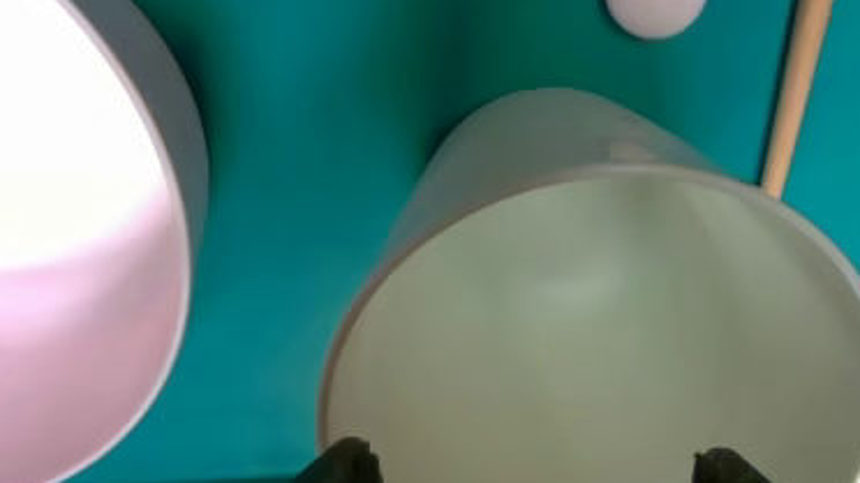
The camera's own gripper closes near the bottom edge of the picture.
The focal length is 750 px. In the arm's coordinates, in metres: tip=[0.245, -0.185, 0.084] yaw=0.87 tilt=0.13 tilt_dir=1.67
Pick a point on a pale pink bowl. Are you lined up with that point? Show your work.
Pale pink bowl: pixel (5, 153)
Where the gripper would land: (501, 225)
Error right in the image ≈ -0.108 m
Error up in the image ≈ 0.019 m
Image right, in the arm's axes = (cos(yaw), sin(yaw)) = (cos(0.87), sin(0.87)) = (0.645, 0.764)
Image up, in the arm's axes = (-sin(yaw), cos(yaw)) = (-0.764, 0.645)
Move = error right × image right + error up × image up = -0.108 × (0.645, 0.764) + 0.019 × (-0.764, 0.645) = (-0.084, -0.070) m
New position = tip + move = (0.245, -0.185) + (-0.084, -0.070) = (0.161, -0.255) m
Length of the move = √((-0.084)² + (-0.070)²) = 0.109 m
Lined up (within 0.02 m)? 0.109 ≥ 0.02, so no
